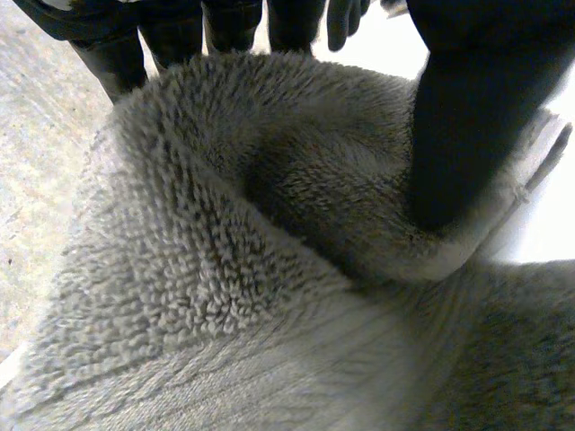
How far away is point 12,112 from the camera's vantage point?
0.511m

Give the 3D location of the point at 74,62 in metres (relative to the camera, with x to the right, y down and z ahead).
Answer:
(-0.333, -0.243, 0.542)

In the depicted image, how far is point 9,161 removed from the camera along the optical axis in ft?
1.688

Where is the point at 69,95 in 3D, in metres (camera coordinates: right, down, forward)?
(-0.341, -0.192, 0.544)

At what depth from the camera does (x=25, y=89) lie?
20.30 inches

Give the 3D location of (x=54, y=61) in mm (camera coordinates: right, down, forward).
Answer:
(-355, -238, 530)

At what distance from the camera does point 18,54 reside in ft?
1.665

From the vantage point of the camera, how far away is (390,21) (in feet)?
1.764

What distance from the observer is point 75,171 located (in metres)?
0.558

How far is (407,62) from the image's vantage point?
1.183 ft

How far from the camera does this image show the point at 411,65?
13.73 inches

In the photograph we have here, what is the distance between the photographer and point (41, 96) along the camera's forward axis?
52.7cm
